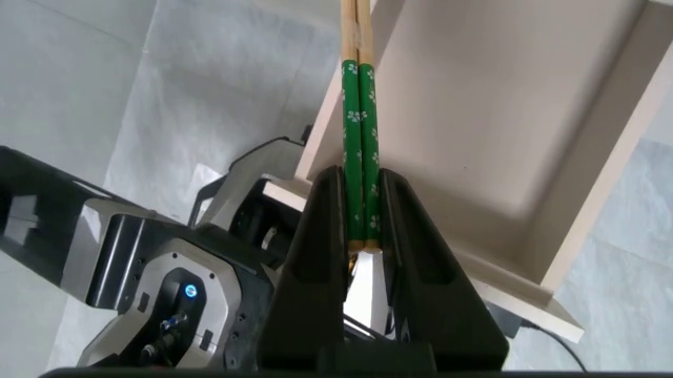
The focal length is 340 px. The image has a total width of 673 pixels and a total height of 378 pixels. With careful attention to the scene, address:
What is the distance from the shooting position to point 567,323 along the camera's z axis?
1.177ft

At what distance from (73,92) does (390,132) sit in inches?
38.67

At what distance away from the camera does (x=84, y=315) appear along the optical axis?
1.341 meters

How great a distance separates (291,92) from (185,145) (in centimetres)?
42.2

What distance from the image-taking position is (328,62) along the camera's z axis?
3.277 feet

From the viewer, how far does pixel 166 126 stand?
1.185 metres

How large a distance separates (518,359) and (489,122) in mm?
700

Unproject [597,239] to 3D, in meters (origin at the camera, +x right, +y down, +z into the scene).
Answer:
(0.631, 0.125, 0.831)

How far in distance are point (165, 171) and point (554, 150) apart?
1.166 meters

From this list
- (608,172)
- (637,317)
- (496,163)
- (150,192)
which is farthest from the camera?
(150,192)

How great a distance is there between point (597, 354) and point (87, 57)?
1616 mm

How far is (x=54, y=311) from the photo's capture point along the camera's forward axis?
1327 millimetres

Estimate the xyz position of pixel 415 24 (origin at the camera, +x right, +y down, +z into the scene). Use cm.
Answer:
(12.9, -26.9, 56.3)

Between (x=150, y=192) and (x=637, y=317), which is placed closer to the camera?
(x=637, y=317)

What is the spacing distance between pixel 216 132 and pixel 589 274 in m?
1.125

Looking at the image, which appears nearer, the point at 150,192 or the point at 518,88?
the point at 518,88

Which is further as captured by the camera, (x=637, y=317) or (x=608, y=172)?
(x=637, y=317)

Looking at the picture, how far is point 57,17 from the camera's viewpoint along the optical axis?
0.894 meters

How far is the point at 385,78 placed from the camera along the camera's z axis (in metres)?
0.592

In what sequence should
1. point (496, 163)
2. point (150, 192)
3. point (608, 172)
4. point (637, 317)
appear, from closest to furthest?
point (608, 172) < point (496, 163) < point (637, 317) < point (150, 192)

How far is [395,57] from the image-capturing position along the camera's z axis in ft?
1.905

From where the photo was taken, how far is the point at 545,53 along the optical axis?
1.696ft

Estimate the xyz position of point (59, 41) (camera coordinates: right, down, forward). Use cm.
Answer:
(-75.0, -39.8, 92.2)
